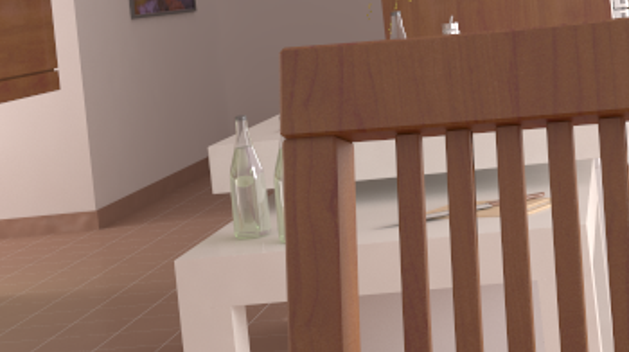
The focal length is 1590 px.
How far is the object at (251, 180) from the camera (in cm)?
304.0
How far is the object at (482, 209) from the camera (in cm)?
302.6
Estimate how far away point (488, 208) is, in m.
3.044
